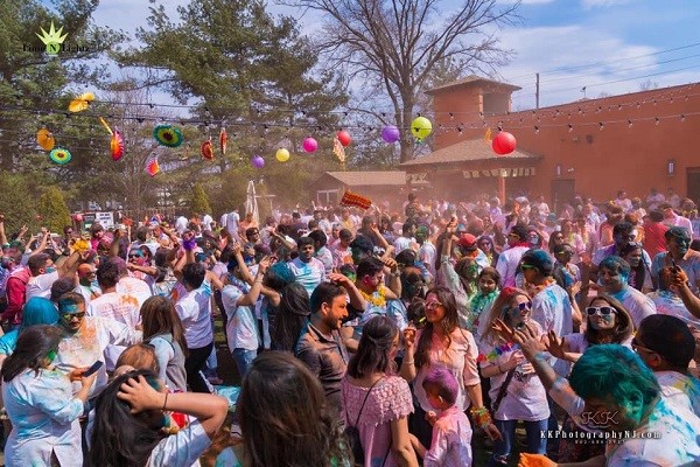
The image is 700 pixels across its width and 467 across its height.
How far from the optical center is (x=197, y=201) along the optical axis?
2778cm

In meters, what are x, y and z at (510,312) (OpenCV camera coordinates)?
(1.12, 0.55, 4.01)

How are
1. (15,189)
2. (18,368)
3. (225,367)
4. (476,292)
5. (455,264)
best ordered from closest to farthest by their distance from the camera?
(18,368)
(476,292)
(455,264)
(225,367)
(15,189)

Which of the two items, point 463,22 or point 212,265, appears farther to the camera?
point 463,22

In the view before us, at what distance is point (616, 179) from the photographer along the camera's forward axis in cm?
2450

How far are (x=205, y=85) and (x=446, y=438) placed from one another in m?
29.3

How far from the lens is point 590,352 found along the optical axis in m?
2.21

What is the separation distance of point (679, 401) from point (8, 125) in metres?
30.7

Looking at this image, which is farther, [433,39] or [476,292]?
[433,39]

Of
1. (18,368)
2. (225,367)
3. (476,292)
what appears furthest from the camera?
(225,367)

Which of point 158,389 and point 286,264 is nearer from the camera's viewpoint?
point 158,389

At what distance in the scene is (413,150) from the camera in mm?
44625

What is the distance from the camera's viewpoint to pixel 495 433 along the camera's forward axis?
3.94m

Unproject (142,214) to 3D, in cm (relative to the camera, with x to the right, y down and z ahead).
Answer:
(-1144, -106, 3181)

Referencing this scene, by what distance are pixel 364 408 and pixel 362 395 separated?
71mm

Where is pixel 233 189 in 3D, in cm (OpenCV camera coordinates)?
(-604, -228, 2998)

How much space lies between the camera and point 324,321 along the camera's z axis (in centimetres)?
363

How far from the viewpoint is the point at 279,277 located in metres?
5.60

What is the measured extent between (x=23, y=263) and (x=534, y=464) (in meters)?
7.53

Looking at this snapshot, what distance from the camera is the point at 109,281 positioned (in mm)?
5059

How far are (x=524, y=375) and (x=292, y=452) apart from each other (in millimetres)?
2522

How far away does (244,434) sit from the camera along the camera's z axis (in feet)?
6.26

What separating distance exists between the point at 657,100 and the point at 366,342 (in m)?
23.5
